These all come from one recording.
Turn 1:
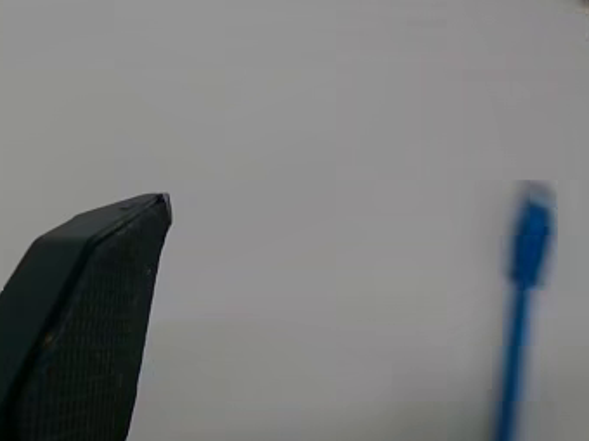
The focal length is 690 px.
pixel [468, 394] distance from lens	7 in
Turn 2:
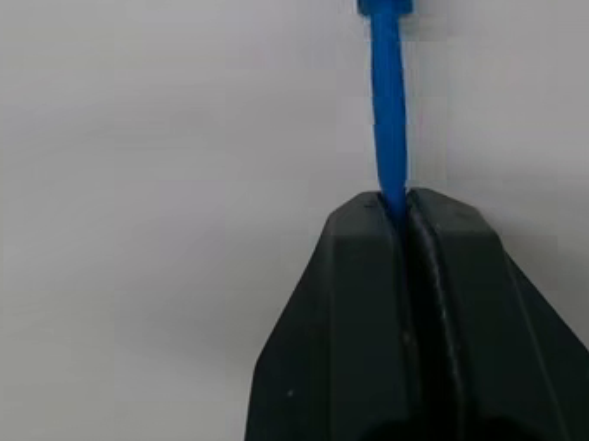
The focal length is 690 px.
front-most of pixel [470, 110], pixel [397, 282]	Pixel [397, 282]
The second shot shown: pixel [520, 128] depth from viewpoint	4 in
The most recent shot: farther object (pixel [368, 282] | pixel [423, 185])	Pixel [423, 185]
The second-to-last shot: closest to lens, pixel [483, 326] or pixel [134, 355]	Pixel [134, 355]
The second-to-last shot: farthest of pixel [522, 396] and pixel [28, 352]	Pixel [522, 396]
